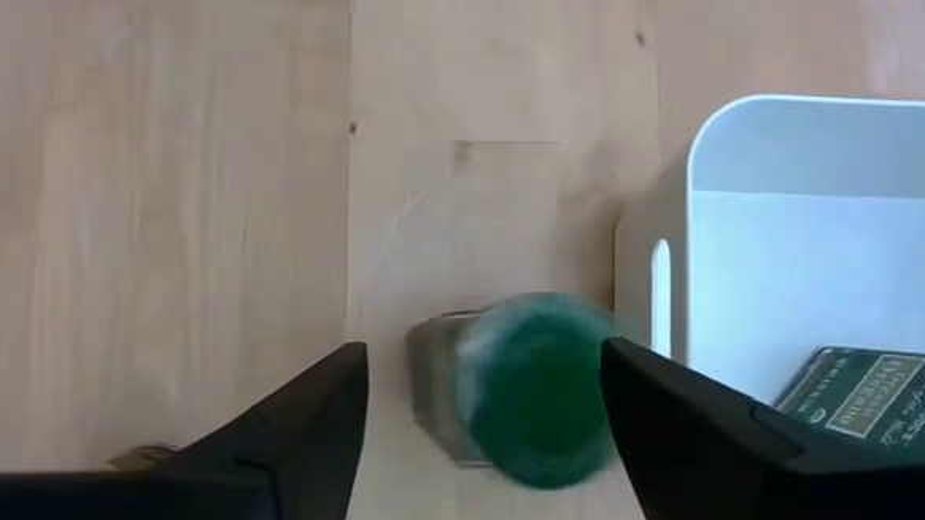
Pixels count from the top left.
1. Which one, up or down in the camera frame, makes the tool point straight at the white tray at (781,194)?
up
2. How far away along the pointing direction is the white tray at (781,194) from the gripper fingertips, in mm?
126
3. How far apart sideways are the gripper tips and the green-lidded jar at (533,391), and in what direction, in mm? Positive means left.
-12
